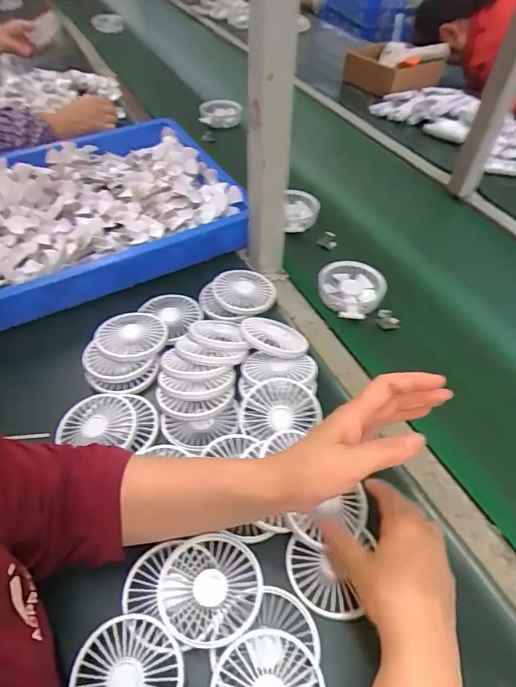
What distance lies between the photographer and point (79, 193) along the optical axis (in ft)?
2.434

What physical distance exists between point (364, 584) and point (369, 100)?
3.718ft

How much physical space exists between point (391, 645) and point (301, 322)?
15.63 inches

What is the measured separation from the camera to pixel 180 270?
68.2cm

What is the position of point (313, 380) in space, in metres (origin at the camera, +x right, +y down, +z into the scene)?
(0.066, 0.044, 0.526)

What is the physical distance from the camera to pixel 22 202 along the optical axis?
0.745 meters

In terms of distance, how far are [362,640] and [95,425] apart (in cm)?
33.8

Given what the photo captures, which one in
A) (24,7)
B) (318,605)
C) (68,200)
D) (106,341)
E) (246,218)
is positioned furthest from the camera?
(24,7)

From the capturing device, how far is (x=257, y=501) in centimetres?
34.4

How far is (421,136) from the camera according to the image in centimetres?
104.1

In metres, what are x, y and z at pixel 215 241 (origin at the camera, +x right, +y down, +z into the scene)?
(-0.062, -0.152, 0.659)

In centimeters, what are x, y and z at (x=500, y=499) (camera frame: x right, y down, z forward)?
(26.9, 17.3, 49.3)

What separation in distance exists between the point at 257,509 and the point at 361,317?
1.093 ft

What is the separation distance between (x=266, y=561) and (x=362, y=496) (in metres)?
0.110

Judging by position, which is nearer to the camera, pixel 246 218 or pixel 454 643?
pixel 454 643

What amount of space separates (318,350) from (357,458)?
26.7cm

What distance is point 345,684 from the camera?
0.365 meters

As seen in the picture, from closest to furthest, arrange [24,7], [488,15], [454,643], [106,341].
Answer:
[454,643]
[106,341]
[488,15]
[24,7]

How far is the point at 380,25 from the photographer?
204.5 cm

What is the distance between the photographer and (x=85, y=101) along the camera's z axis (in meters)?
1.071

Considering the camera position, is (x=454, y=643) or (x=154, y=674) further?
(x=154, y=674)

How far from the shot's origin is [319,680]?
34.7 cm

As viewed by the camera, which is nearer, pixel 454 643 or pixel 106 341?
pixel 454 643
